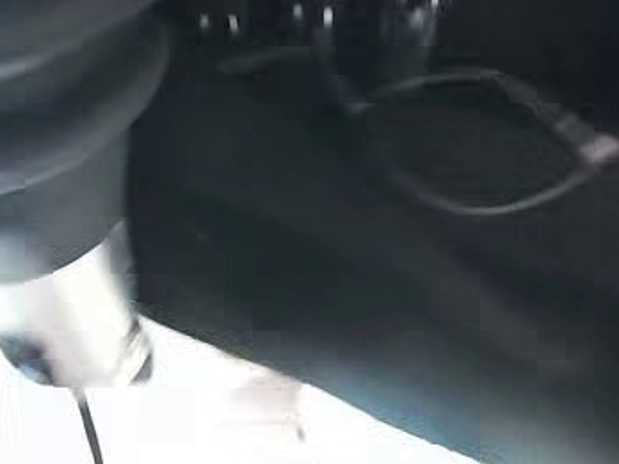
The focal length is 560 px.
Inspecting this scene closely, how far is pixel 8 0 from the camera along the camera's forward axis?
0.036 meters

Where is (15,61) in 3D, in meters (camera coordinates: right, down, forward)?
(-0.021, -0.012, 0.038)

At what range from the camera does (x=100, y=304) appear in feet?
0.276

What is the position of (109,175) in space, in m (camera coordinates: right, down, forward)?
(-0.023, -0.006, 0.061)

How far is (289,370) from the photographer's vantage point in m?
0.097

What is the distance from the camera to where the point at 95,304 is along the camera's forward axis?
0.271ft

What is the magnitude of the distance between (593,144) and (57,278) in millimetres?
92

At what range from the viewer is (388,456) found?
0.102 metres

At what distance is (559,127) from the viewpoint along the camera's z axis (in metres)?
0.106

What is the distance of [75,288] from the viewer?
75mm

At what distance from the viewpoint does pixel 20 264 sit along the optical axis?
2.49 inches

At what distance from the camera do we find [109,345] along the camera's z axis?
9.7 cm

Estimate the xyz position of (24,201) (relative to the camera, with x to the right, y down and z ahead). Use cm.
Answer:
(-2.9, -0.3, 5.4)
